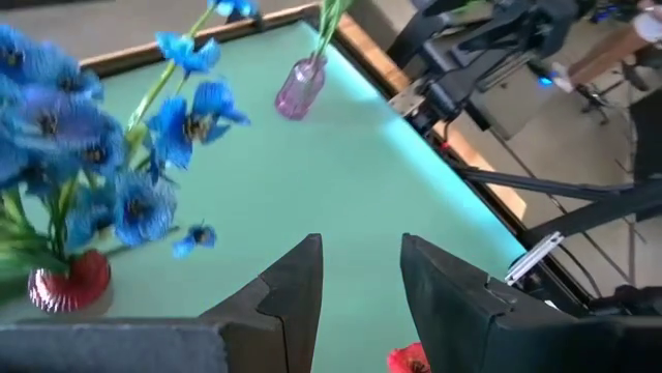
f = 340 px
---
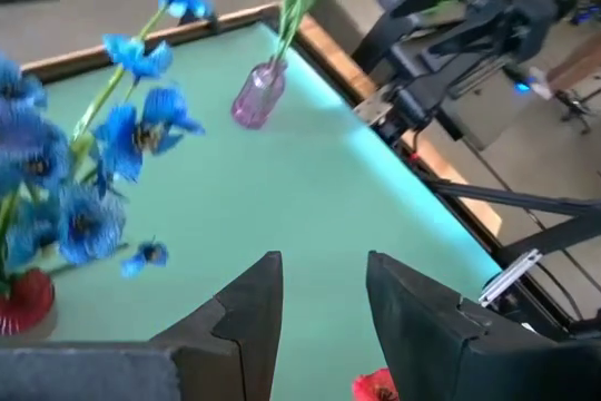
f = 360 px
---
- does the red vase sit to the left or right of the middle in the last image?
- left
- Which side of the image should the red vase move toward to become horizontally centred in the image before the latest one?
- right
